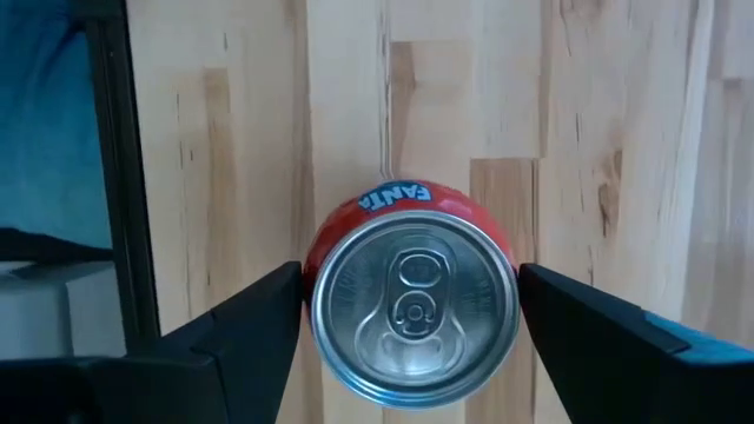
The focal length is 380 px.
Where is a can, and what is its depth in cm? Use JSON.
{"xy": [412, 293], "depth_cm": 10.2}
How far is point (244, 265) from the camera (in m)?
0.22
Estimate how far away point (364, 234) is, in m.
0.10
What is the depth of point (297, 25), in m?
0.20
